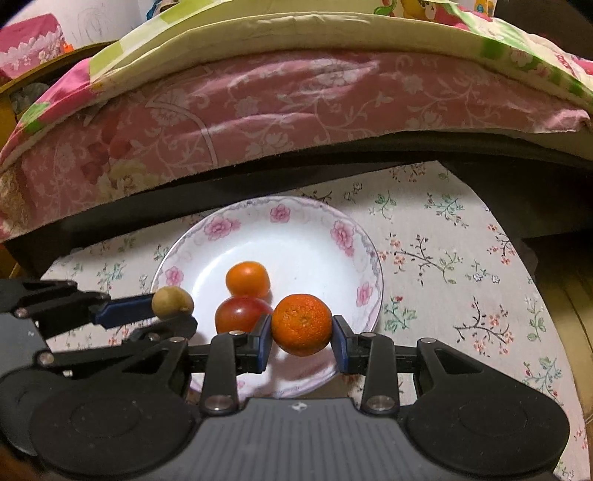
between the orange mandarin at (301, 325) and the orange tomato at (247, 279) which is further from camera the orange tomato
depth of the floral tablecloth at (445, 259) approx. 0.225 m
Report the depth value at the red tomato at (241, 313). approx. 0.169 m
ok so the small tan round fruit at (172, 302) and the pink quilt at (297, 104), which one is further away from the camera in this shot the pink quilt
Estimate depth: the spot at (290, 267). approx. 0.233 m
